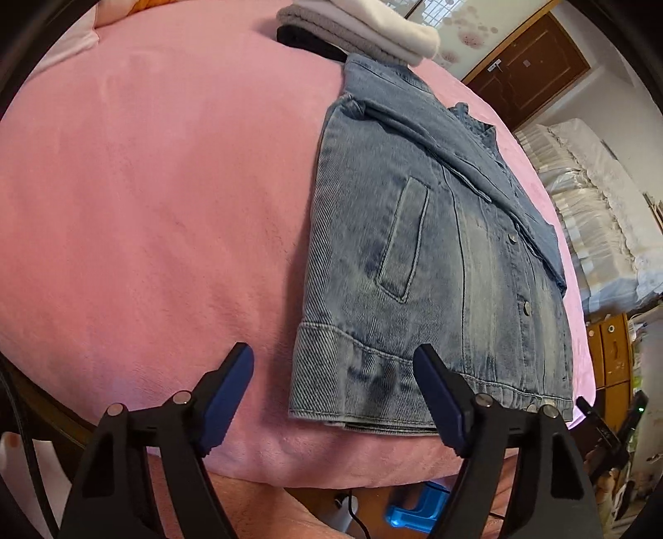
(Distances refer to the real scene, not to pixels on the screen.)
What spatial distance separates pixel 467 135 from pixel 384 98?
0.711ft

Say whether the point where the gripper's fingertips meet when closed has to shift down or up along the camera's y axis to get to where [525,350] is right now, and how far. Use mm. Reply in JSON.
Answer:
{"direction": "down", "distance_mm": 31}

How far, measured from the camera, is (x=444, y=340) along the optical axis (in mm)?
142

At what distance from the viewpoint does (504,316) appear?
0.18 meters

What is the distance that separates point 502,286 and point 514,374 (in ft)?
0.27

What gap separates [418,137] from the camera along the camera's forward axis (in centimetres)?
22.2

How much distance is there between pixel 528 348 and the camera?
0.19m

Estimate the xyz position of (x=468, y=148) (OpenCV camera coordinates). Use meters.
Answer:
(0.207, -0.198, 0.304)

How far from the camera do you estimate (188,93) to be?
12.2 cm

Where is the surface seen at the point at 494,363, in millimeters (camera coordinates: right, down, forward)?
(125, 63, 158)

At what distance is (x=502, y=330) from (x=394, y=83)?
33.0cm

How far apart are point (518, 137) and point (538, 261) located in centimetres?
199.5

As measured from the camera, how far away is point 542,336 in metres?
0.21

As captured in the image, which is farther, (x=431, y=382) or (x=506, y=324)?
(x=506, y=324)

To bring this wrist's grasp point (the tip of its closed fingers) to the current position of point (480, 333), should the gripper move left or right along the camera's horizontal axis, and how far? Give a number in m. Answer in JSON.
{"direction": "right", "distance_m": 0.110}

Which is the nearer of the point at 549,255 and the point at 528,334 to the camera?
the point at 528,334

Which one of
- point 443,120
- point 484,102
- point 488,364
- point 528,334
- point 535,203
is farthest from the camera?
point 484,102

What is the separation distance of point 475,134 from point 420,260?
422 millimetres

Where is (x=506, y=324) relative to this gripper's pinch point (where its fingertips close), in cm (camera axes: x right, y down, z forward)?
(15.2, 0.2, 5.0)

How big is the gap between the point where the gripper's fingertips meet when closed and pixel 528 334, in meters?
0.21

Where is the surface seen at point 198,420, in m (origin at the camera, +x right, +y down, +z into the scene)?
(-0.036, 0.038, 0.055)

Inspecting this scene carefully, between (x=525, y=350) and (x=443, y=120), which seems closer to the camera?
(x=525, y=350)

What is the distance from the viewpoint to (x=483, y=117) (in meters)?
0.63

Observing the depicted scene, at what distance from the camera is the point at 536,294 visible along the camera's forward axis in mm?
236

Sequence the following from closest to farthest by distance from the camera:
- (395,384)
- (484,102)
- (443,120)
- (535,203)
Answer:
(395,384)
(443,120)
(535,203)
(484,102)

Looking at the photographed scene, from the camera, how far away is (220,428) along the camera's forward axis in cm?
6.1

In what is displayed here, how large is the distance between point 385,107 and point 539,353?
0.989ft
